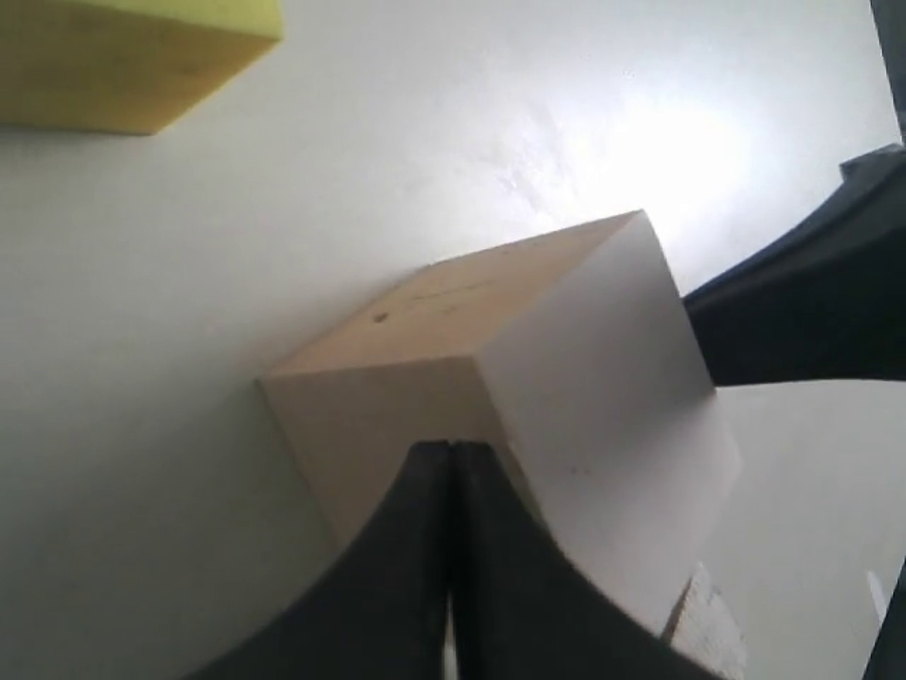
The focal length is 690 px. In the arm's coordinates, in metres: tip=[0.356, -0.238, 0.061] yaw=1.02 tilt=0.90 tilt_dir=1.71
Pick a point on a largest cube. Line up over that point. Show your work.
Largest cube: pixel (548, 347)
Going straight down, the gripper lands at: (234, 471)
Error right in the image ~ 0.018 m
Error up in the image ~ 0.026 m
Image right, in the arm's axes = (cos(yaw), sin(yaw)) = (cos(1.02), sin(1.02)) = (0.523, 0.852)
Image up, in the arm's axes = (-sin(yaw), cos(yaw)) = (-0.852, 0.523)
Move = error right * image right + error up * image up = 0.018 * (0.523, 0.852) + 0.026 * (-0.852, 0.523) = (-0.013, 0.029) m
New position = tip + move = (0.356, -0.238) + (-0.013, 0.029) = (0.343, -0.209) m
Length of the move = sqrt((-0.013)**2 + 0.029**2) = 0.032 m
Lined up to begin with (within 0.02 m)? 0.032 >= 0.02, so no
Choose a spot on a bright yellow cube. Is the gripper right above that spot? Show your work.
Bright yellow cube: pixel (87, 64)
Going straight down, the gripper lands at: (234, 471)
Error right in the image ~ -0.052 m
Error up in the image ~ 0.075 m
Image right, in the arm's axes = (cos(yaw), sin(yaw)) = (cos(1.02), sin(1.02)) = (0.523, 0.852)
Image up, in the arm's axes = (-sin(yaw), cos(yaw)) = (-0.852, 0.523)
Move = error right * image right + error up * image up = -0.052 * (0.523, 0.852) + 0.075 * (-0.852, 0.523) = (-0.091, -0.005) m
New position = tip + move = (0.356, -0.238) + (-0.091, -0.005) = (0.265, -0.243) m
Length of the move = sqrt((-0.091)**2 + (-0.005)**2) = 0.091 m
Lined up (within 0.02 m)? 0.091 >= 0.02, so no
